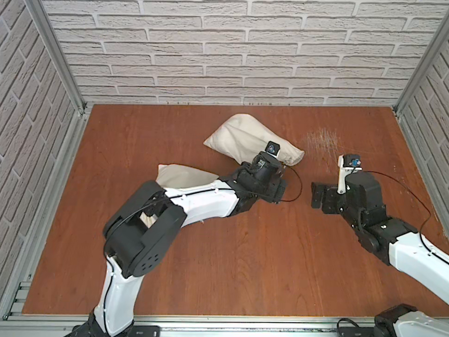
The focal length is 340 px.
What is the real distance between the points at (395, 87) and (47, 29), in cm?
116.6
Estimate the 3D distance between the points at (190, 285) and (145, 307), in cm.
11.8
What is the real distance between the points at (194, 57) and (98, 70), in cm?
33.8
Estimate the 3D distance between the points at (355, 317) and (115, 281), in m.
0.578
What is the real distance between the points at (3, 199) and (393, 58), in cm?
121.8
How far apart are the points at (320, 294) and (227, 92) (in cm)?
71.7
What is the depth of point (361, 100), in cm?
125.1
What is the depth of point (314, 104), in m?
1.262
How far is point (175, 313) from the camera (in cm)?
80.0
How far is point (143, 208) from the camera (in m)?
0.533
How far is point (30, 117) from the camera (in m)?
0.955
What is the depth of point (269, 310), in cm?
80.6
